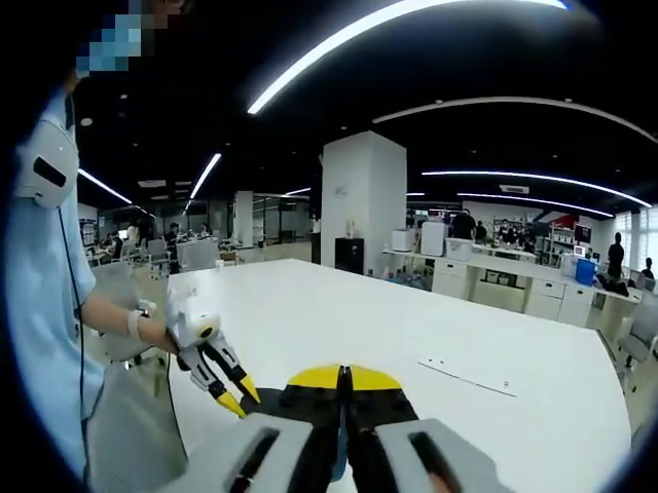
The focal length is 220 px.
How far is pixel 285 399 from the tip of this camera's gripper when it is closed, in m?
0.067

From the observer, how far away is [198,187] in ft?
15.860

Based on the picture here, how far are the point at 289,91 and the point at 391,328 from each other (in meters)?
2.696

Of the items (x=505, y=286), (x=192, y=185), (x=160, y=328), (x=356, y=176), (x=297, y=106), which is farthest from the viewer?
(x=192, y=185)

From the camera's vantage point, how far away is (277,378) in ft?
1.460

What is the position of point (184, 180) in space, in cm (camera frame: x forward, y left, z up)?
(449.6, 431.0, 231.9)

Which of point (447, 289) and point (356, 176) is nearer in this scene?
point (447, 289)

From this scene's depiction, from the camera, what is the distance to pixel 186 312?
22.2cm

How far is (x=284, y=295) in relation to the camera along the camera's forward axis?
1.038 meters

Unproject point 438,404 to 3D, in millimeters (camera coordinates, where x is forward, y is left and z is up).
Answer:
(354, -206, -296)

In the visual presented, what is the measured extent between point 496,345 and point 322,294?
2.677 ft

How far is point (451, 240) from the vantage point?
2192 millimetres

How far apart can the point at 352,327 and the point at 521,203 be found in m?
6.472

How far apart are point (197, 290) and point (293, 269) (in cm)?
73.8

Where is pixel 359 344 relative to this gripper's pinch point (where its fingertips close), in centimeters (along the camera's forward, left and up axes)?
(49.2, -4.4, -18.7)

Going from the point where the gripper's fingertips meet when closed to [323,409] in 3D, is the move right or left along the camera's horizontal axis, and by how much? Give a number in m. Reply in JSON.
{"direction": "left", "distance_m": 0.018}

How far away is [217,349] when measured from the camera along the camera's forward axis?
274 mm

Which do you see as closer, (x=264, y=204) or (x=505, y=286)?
(x=505, y=286)

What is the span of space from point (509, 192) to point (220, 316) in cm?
684.7

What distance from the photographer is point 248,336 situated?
2.043ft

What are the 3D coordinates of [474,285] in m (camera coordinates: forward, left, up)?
(2.549, -1.818, -0.285)

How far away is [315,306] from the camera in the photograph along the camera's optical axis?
0.913m

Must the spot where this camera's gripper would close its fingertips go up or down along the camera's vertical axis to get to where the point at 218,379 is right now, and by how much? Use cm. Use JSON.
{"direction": "down", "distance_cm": 11.4}

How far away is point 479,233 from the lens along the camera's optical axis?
476.5cm

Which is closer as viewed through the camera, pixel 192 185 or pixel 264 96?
pixel 264 96

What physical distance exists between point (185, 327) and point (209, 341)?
0.207 ft

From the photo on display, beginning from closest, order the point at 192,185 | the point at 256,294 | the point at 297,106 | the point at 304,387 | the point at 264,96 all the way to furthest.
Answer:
the point at 304,387, the point at 256,294, the point at 264,96, the point at 297,106, the point at 192,185
